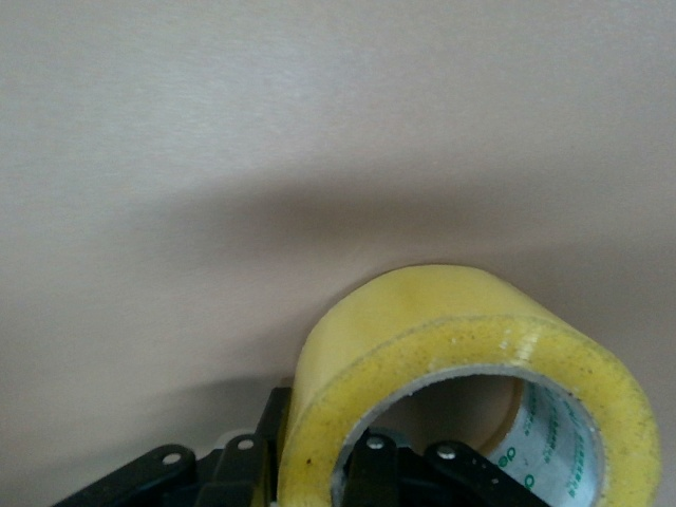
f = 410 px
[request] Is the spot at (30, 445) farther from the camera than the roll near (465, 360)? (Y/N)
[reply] Y
